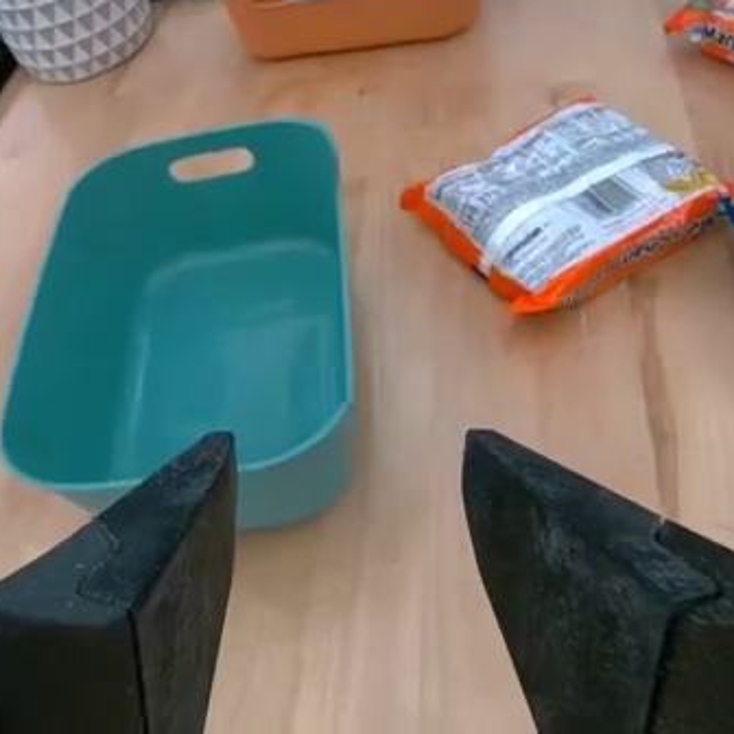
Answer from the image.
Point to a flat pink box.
Not in frame.
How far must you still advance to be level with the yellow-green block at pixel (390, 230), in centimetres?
Not visible.
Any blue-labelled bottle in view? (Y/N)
N.
